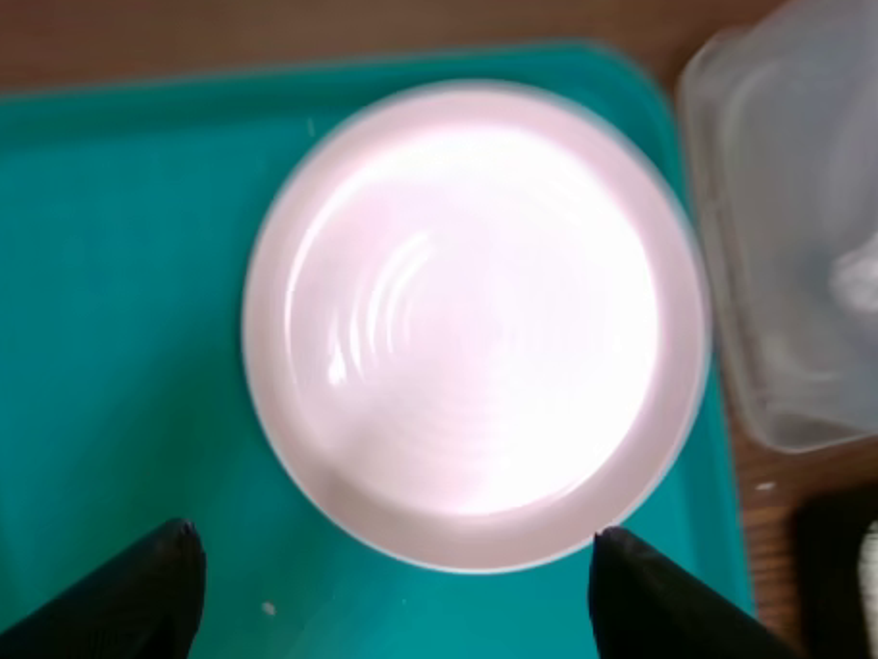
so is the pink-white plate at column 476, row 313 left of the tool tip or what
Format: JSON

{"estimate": false}

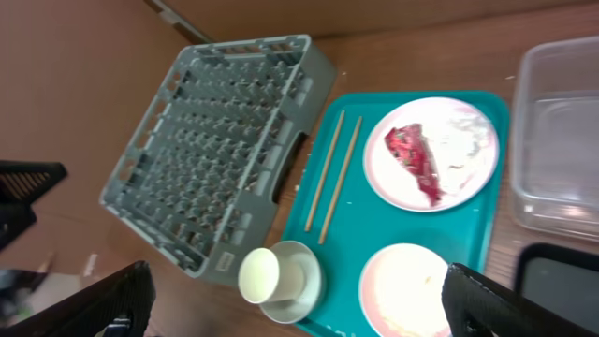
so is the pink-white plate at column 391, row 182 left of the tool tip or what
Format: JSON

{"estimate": false}

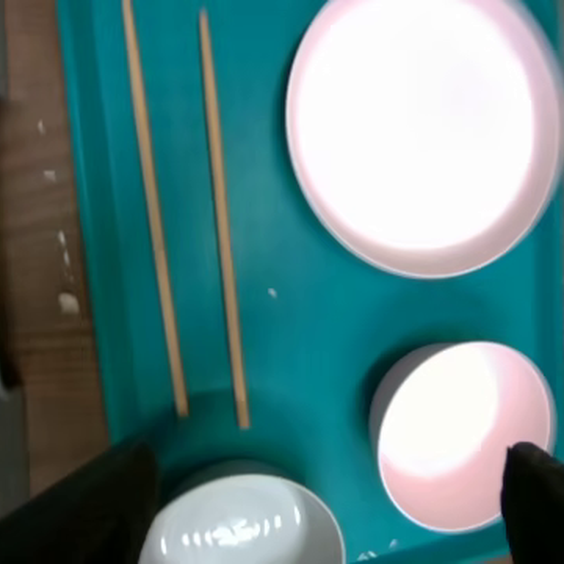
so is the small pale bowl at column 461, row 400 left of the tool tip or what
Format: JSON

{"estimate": false}

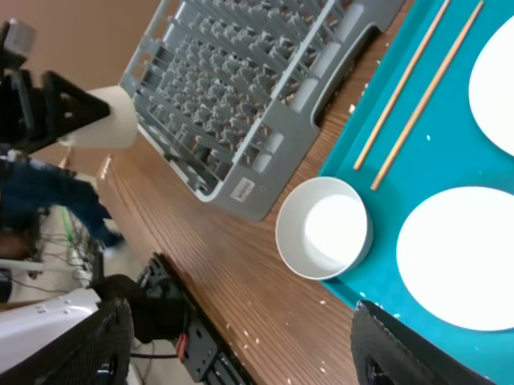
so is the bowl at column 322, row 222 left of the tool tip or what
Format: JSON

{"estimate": false}

